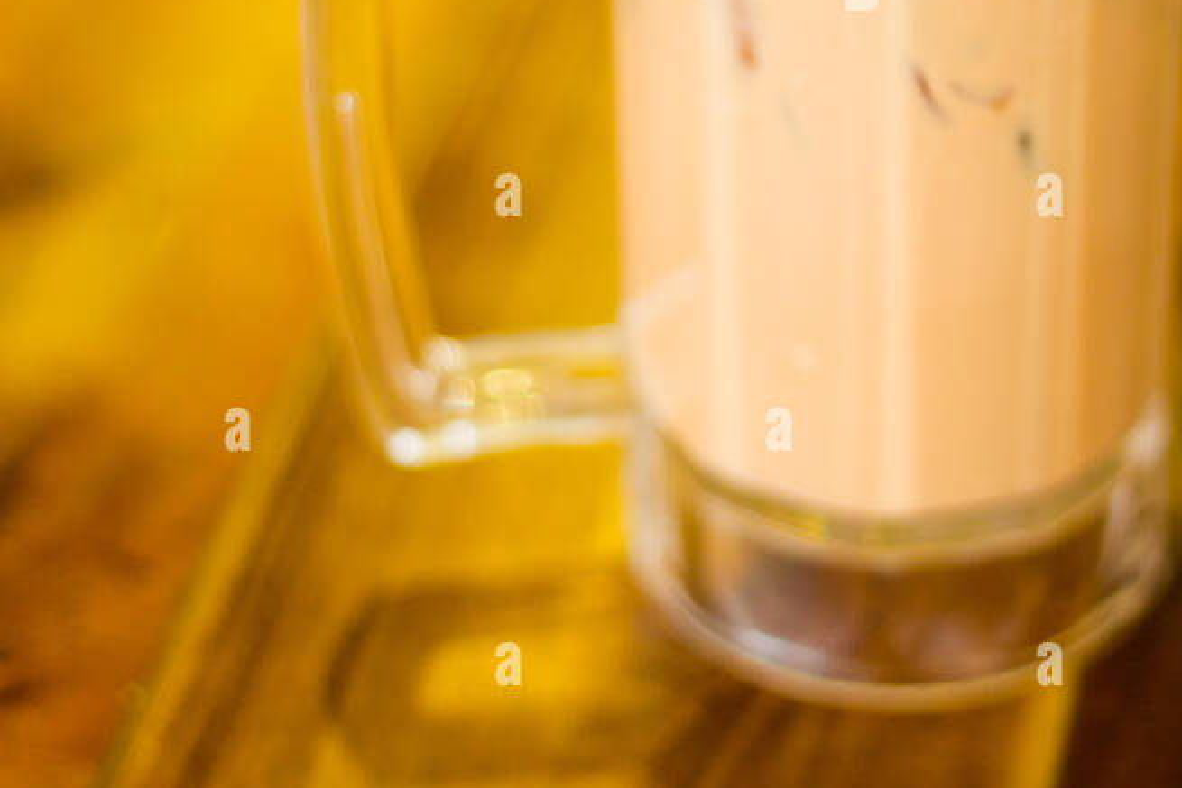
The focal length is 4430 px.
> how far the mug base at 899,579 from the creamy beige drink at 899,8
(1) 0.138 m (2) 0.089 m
2
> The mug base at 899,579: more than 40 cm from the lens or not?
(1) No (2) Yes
2
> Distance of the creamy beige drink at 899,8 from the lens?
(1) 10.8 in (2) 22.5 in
2
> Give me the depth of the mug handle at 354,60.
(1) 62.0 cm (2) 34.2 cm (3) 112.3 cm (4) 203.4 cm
1
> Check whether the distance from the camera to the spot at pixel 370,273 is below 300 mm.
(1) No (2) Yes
1
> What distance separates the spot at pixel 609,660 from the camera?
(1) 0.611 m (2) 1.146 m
1
